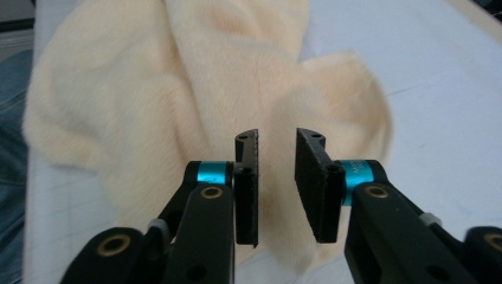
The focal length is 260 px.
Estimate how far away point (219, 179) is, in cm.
8.0
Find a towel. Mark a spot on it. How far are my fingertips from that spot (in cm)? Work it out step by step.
Where the fingertips would meet: at (271, 156), depth ≈ 11.2 cm
Towel: at (169, 99), depth ≈ 17.2 cm
Forward = object depth - fingertip depth = 17.2 - 11.2 = 6.0 cm
Right of the fingertips ≈ -6.3 cm
Down from the fingertips ≈ -3.4 cm
Total distance = √(forward² + right² + down²) = √(6.0² + (-6.3)² + (-3.4)²) = 9.3 cm
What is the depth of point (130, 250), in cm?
5.3
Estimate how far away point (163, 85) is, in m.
0.175
